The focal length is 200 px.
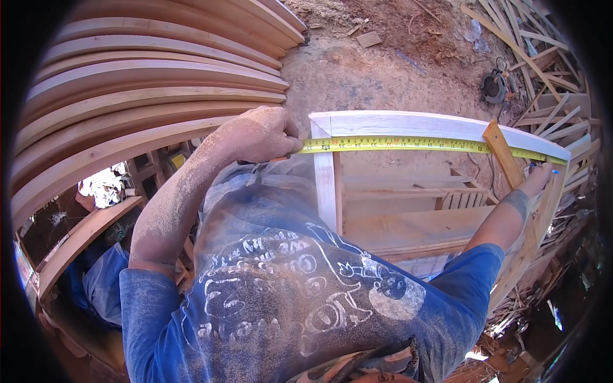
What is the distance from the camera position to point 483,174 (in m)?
1.153

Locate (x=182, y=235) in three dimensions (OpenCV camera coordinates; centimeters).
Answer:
(-17.5, 5.1, 21.9)

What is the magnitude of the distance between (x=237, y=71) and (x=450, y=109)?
4.274 feet

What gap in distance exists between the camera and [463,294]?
0.594 feet

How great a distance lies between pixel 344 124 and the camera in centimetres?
28.0

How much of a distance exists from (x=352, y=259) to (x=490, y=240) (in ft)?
0.865

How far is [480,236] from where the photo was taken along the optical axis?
0.261 m

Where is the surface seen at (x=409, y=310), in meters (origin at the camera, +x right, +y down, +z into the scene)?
(0.107, 0.124, 0.169)

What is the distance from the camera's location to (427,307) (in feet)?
0.555

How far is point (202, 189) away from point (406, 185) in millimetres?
1357

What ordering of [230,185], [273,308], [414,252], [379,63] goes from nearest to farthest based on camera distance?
1. [273,308]
2. [230,185]
3. [414,252]
4. [379,63]

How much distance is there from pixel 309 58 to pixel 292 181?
91.1 centimetres

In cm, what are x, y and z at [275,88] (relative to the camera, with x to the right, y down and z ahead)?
(-20.8, -61.0, 96.5)

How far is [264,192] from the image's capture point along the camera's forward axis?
343mm

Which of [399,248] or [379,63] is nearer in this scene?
[399,248]

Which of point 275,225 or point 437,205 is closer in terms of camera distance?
point 275,225

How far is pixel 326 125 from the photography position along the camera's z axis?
0.281 m

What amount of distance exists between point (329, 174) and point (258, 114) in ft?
0.508

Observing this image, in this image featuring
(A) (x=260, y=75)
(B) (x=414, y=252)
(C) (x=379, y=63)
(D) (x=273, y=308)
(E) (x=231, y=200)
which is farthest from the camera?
(C) (x=379, y=63)

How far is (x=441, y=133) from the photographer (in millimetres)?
268

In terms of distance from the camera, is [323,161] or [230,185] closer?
[323,161]

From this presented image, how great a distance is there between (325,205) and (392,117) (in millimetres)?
188

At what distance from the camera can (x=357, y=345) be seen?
128 millimetres
